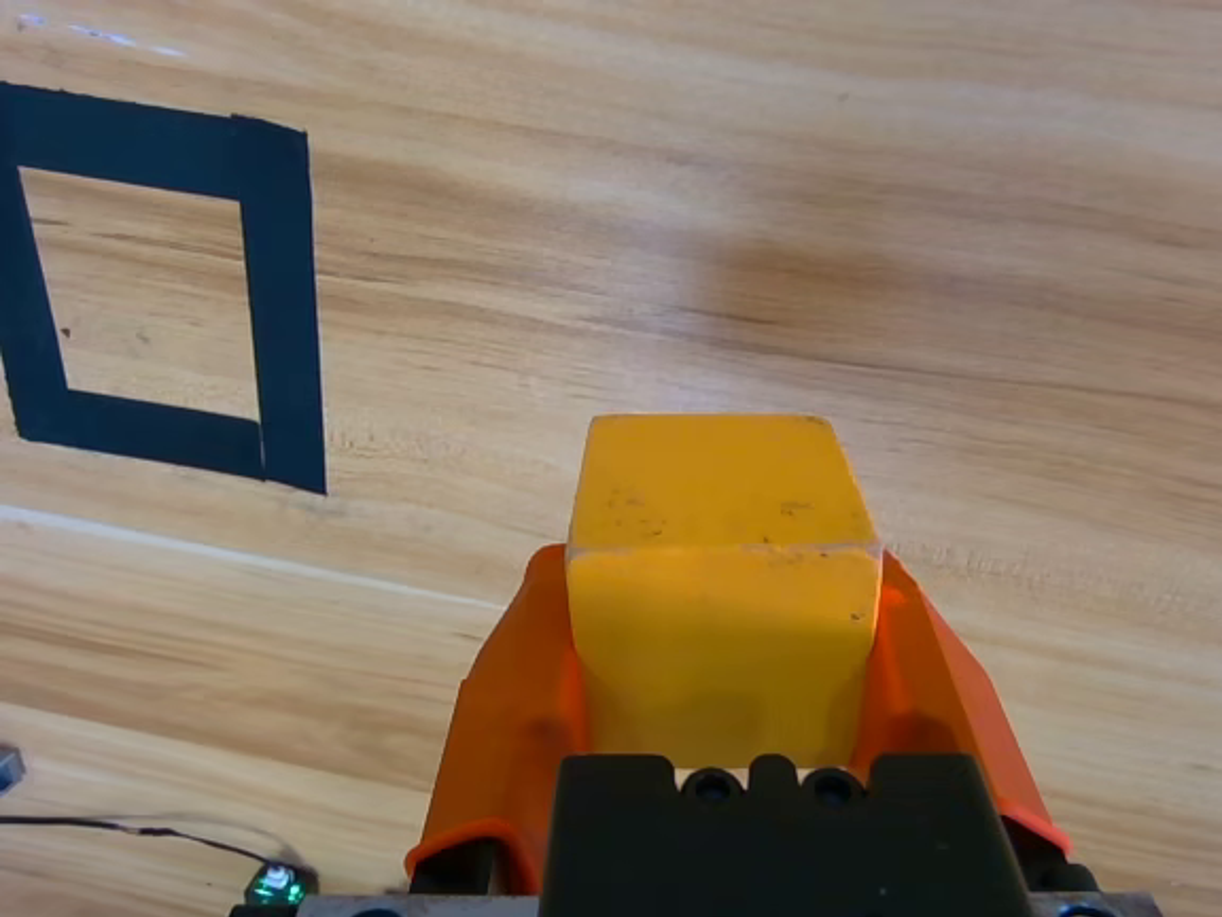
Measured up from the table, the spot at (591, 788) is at 156 millimetres.
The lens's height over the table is 213 millimetres.
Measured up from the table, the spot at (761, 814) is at 157 millimetres.
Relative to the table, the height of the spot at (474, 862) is 155 millimetres.
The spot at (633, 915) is 168 millimetres above the table.
